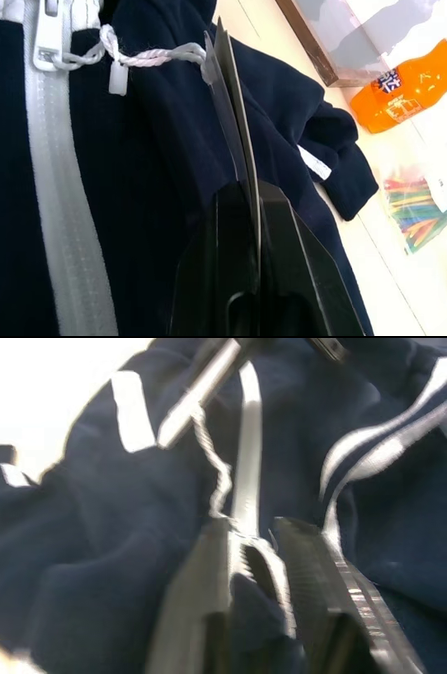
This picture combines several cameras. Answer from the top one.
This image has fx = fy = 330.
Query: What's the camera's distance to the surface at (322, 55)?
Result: 37.3 centimetres
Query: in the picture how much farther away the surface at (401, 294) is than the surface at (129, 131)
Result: 14.9 centimetres
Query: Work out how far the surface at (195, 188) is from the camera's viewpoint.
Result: 12.0 centimetres
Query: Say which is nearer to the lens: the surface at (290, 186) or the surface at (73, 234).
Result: the surface at (73, 234)
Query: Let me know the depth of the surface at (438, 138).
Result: 56.7 centimetres
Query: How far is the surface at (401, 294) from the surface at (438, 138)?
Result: 40.1 centimetres
